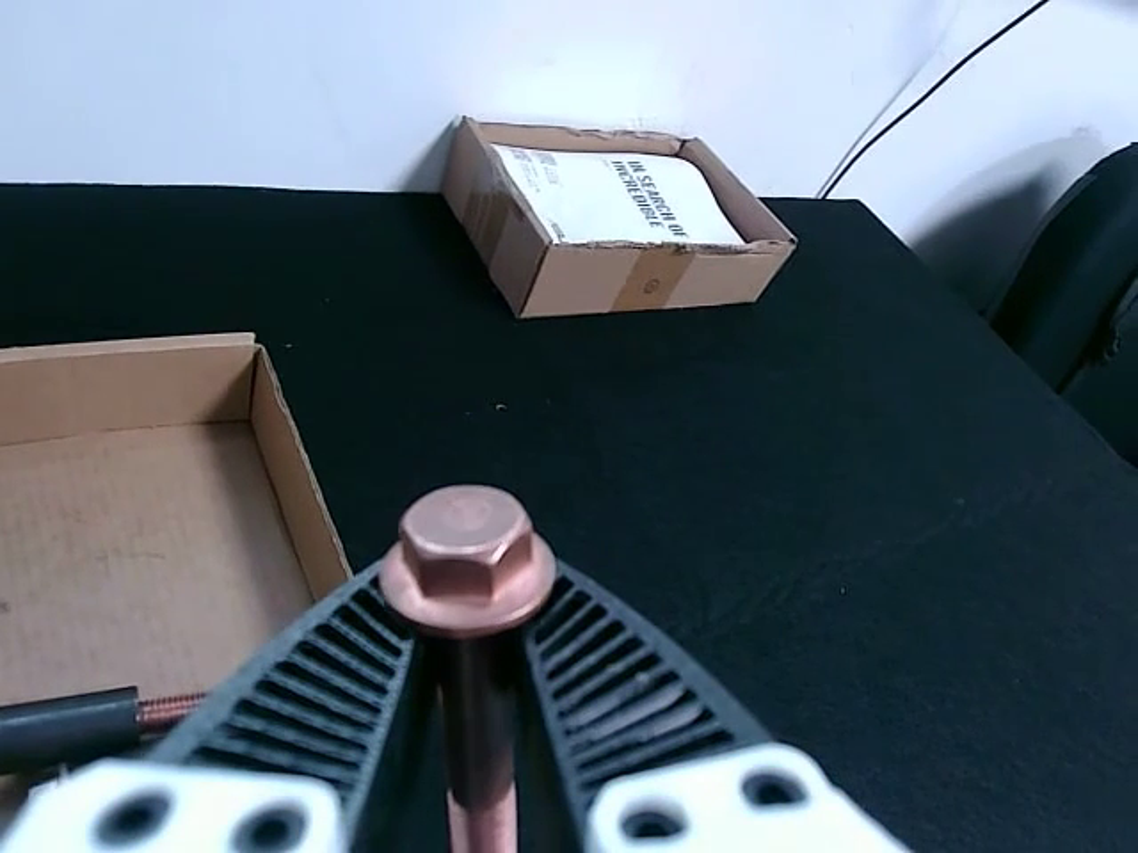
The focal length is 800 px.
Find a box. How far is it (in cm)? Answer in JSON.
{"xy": [543, 276], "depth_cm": 52.0}
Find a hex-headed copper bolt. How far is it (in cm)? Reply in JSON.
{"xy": [468, 569], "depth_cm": 10.3}
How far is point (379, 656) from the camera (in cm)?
10.1
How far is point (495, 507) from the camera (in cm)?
11.2
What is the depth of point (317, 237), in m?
0.531
